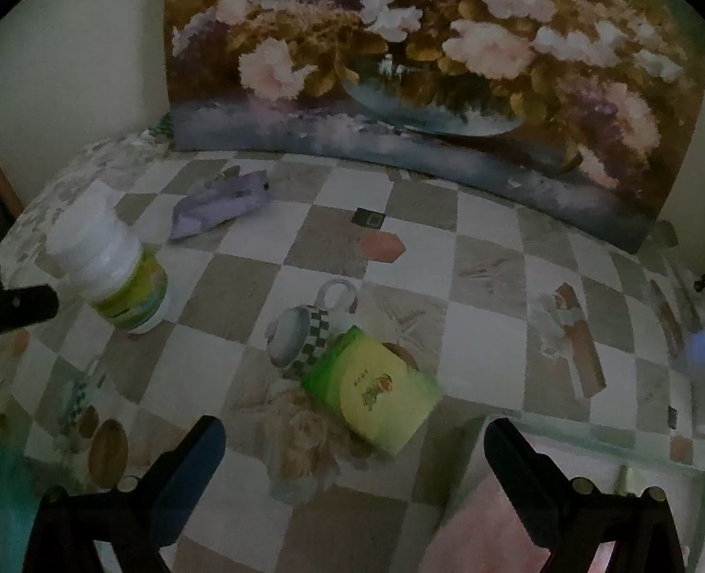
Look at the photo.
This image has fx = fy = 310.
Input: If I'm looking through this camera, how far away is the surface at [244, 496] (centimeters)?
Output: Around 14.1 cm
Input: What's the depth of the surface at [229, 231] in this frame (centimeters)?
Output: Around 25.2 cm
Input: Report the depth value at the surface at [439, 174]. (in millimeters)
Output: Around 295 mm
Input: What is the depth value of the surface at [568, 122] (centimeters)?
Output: Around 21.3 cm
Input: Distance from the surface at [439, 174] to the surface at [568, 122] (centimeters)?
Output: Around 14.8 cm
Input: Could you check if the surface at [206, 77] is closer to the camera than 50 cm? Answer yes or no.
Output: Yes
